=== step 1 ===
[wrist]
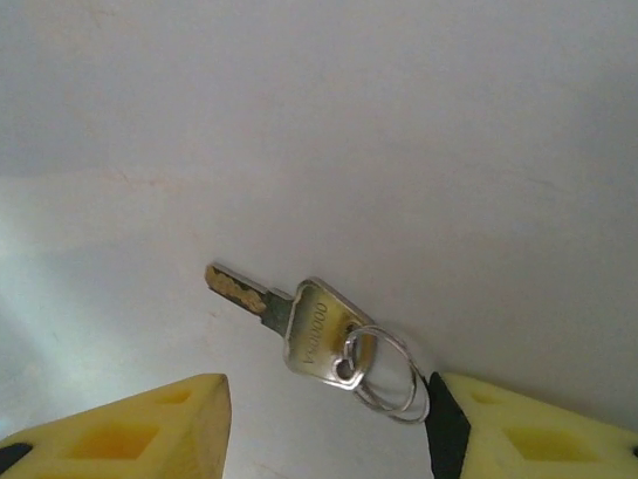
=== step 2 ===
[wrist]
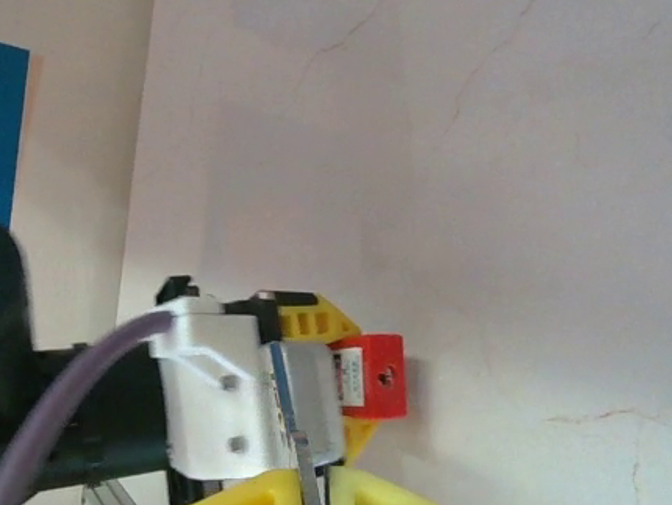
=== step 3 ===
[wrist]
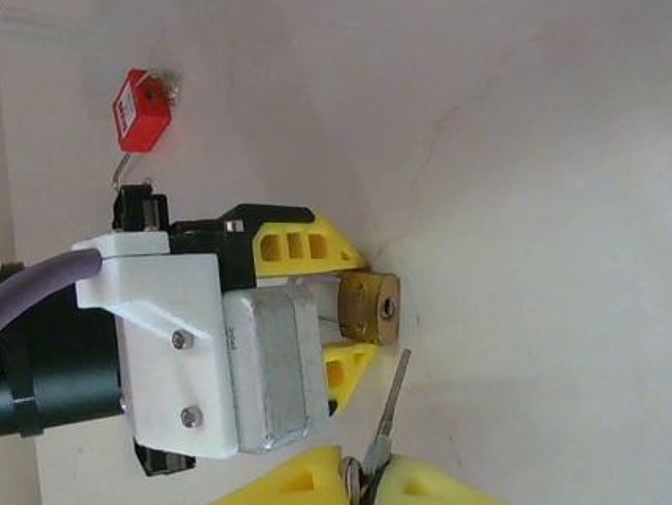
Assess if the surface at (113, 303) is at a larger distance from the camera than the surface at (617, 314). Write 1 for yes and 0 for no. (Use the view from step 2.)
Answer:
1
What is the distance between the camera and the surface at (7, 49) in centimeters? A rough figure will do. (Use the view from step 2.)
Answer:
Approximately 71 centimetres.
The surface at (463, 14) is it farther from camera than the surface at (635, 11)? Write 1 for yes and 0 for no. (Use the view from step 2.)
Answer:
1
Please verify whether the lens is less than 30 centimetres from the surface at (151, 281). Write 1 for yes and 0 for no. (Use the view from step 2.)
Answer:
0
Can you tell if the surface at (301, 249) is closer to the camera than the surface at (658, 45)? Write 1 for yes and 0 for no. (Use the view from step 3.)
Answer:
0
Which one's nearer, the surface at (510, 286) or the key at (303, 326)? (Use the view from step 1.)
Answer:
The surface at (510, 286) is in front.
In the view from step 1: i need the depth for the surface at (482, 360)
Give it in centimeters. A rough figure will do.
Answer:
Its depth is about 9 centimetres.
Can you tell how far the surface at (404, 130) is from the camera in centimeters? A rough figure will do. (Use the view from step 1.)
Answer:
Its depth is about 9 centimetres.
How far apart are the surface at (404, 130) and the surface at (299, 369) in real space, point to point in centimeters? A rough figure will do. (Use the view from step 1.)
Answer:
Roughly 6 centimetres.
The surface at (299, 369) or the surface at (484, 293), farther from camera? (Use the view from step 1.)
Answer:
It would be the surface at (299, 369).
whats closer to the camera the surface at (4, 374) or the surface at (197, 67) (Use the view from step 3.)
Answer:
The surface at (4, 374) is closer to the camera.
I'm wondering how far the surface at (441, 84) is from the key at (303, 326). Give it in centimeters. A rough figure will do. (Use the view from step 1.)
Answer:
I get 6 centimetres.
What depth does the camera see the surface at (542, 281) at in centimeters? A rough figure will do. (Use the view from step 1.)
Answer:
Depth: 8 centimetres.
